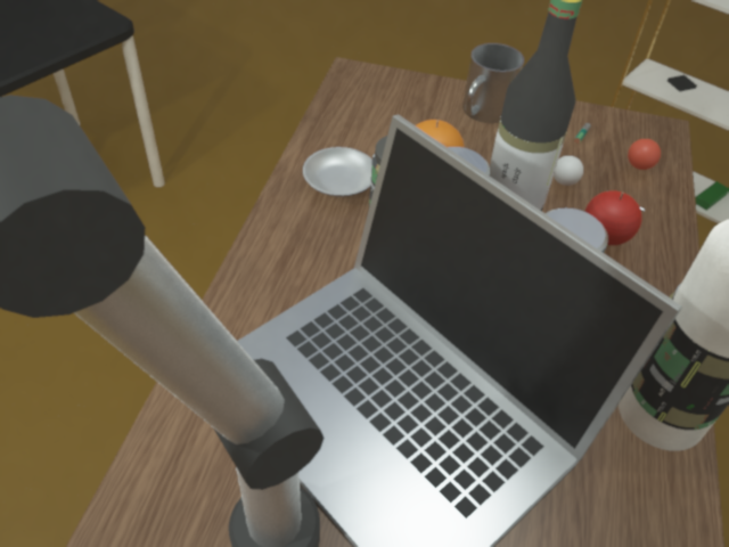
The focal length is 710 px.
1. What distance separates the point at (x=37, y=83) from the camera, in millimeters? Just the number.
2190
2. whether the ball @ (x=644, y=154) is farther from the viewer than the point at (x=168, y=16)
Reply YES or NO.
NO
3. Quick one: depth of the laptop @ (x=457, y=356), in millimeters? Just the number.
752
